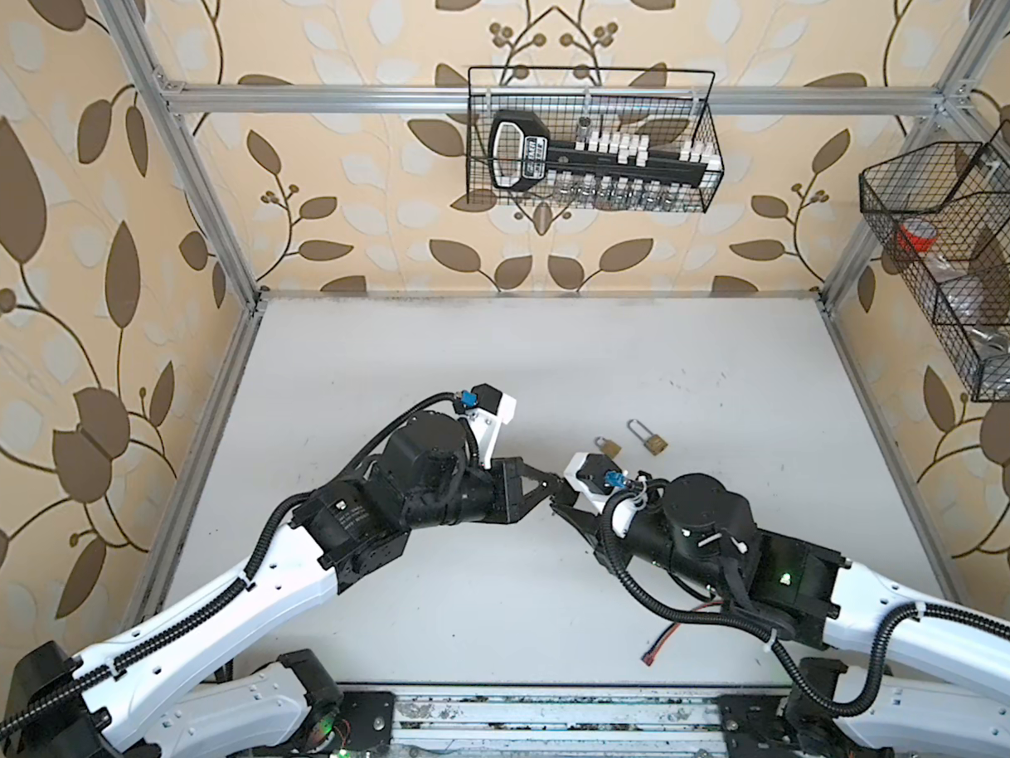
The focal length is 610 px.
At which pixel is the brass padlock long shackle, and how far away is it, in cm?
(655, 444), 100.6 cm
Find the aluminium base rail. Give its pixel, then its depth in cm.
(660, 747), 73.9 cm
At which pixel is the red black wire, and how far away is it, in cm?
(647, 659), 80.5 cm
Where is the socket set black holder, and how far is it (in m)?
(614, 161), 0.839 m
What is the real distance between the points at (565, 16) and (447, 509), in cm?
69.7
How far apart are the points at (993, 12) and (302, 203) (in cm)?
108.3
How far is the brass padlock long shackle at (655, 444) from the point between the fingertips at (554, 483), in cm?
35.9
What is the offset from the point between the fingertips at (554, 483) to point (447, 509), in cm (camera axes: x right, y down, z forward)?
-11.4, 0.3, -10.5
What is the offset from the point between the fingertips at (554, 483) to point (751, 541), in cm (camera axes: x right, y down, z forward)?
16.9, 2.3, -14.4
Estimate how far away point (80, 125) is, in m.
0.796
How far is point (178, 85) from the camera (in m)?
0.930
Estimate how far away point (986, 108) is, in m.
0.875
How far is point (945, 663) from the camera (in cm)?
46.7
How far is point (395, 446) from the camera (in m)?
0.540
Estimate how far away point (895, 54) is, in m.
0.896
